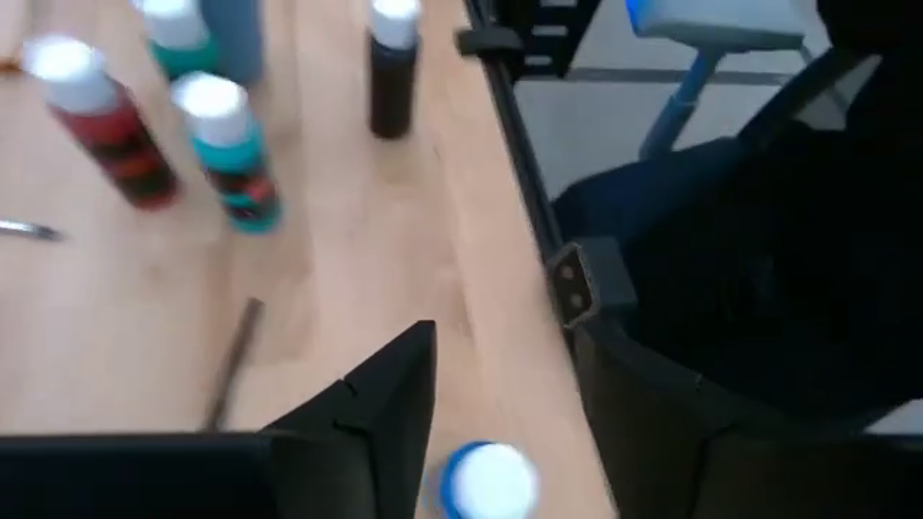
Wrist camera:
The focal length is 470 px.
**From the camera, which is not to the left of the other, the black bottle at <398, 55> or the blue bottle at <209, 98>?**
The black bottle.

**If grasping right here misses the black bottle at <398, 55>, was the gripper too far to the right or left in the camera view?**
Right.

